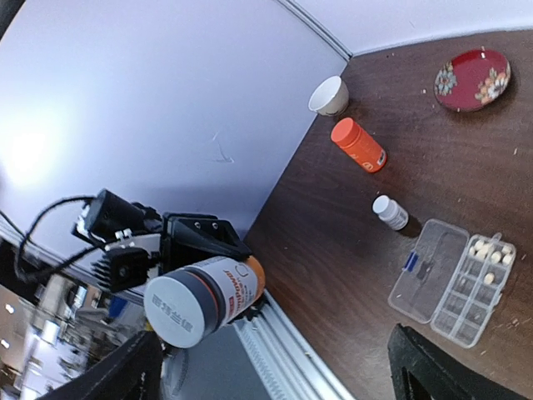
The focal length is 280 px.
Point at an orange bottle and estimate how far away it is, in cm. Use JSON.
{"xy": [348, 135], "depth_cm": 45.4}
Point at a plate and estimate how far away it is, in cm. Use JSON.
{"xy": [470, 81], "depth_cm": 38.6}
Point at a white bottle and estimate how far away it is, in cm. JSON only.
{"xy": [386, 207], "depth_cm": 37.9}
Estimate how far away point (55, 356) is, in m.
2.589
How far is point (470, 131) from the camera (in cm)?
36.7
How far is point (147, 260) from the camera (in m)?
0.242
